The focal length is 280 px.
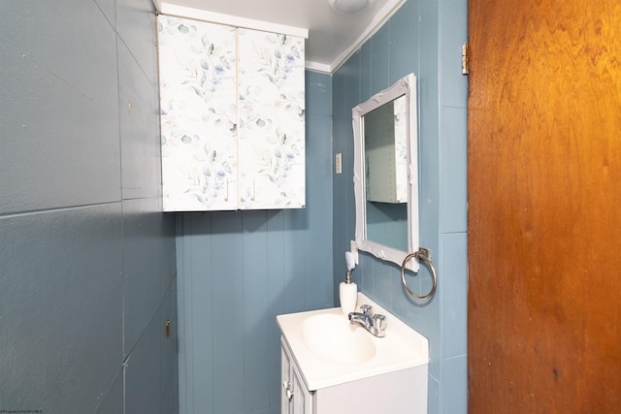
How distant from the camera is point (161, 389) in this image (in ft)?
3.63

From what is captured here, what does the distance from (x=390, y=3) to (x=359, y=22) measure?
19cm

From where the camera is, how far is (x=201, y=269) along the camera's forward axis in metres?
1.58

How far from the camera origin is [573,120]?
647 mm

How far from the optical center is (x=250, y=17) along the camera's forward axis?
125 cm

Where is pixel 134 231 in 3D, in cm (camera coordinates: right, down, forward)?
(-52, 7, 82)

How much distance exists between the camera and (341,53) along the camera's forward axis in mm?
1601

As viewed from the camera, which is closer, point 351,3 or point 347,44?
point 351,3

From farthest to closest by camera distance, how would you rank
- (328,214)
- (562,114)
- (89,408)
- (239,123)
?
(328,214)
(239,123)
(562,114)
(89,408)

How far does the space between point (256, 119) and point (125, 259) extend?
0.80 meters

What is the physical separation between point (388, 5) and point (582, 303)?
3.96 feet

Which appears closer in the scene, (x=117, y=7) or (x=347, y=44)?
(x=117, y=7)

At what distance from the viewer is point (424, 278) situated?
1.00 metres

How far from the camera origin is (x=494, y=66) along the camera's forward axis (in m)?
0.85

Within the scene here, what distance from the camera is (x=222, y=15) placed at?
1.22m

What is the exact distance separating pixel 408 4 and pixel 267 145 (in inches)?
31.0

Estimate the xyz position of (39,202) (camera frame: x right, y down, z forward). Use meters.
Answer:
(-0.41, -0.01, 0.42)

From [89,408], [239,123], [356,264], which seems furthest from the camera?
[356,264]

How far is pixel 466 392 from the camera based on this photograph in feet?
3.22

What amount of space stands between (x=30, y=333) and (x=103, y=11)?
2.22 feet

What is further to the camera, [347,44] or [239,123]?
[347,44]

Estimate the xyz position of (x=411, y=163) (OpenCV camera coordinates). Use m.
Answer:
(0.38, -0.16, 1.03)

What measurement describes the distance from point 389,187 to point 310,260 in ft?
2.63
